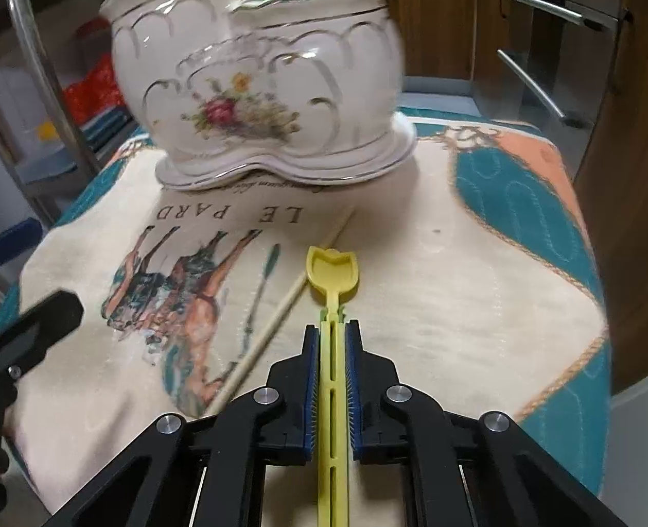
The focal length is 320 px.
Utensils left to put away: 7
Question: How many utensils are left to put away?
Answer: 7 utensils

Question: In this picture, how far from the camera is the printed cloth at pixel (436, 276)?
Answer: ~5.6 in

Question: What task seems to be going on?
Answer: The gripper is handling a yellow utensil on a cloth-covered surface, near a ceramic pot.

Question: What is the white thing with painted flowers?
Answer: It is a ceramic pot or holder with a scalloped base.

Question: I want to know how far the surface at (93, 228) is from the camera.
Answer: ~8.3 in

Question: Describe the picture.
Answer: A black two-fingered gripper holds a yellow plastic utensil above a printed cloth, with a thin wooden stick and a flowered white ceramic pot on it.

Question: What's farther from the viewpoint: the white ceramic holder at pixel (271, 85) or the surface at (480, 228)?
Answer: the surface at (480, 228)

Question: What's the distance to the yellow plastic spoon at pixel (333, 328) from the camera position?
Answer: ~4.9 in

